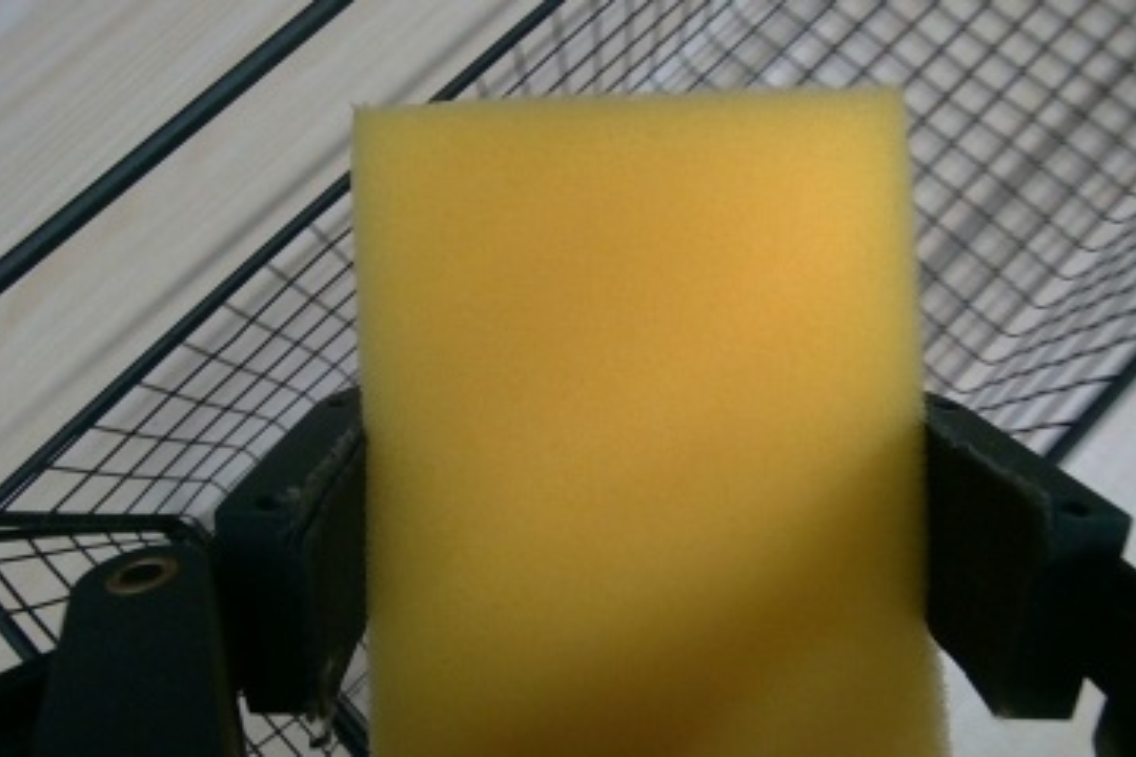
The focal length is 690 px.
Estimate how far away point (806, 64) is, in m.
0.234
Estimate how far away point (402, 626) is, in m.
0.079
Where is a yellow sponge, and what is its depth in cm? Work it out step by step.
Position in the image: (635, 427)
Edge pixels: (371, 440), (920, 420)
Size in pixels = √((920 − 371)² + (440 − 420)²) = 549 px
Physical size ≈ 6.4 cm
Distance from the camera = focal length × physical size ÷ size in pixels = 690 × 6.4 ÷ 549 = 8.0 cm
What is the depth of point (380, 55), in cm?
24.1
